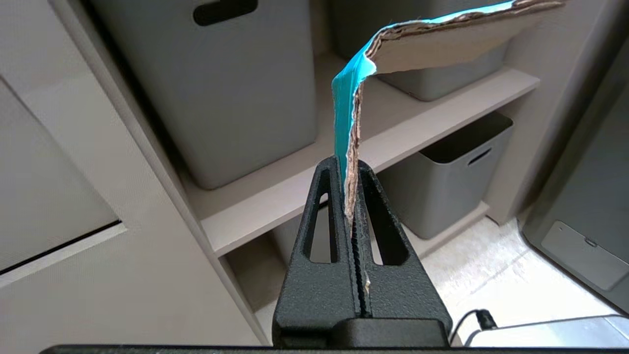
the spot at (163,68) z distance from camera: 0.35 meters
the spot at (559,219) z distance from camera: 0.73 meters
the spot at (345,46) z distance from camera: 0.78 meters
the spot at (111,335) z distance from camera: 0.39 meters
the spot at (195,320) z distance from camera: 0.46 meters
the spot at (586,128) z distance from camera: 0.62 meters
